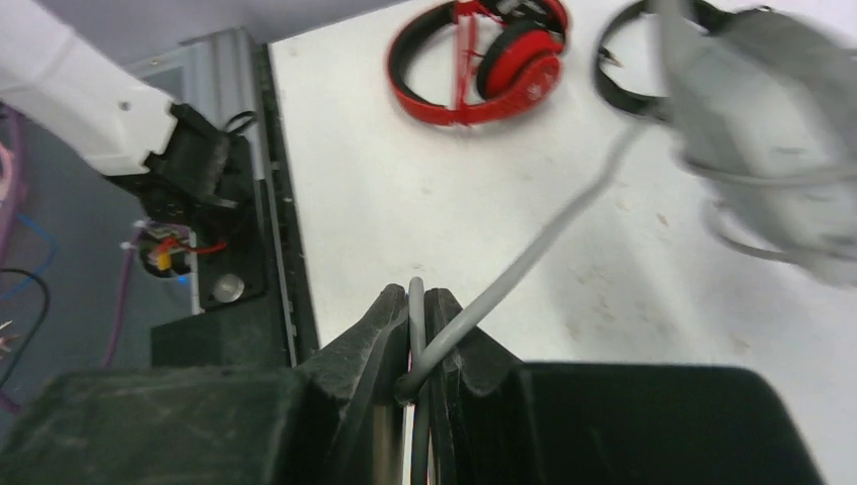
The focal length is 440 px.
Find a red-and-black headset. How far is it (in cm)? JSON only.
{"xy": [518, 68], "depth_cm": 41.9}
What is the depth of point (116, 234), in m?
0.485
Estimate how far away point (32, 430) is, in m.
0.031
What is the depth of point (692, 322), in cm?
37.8
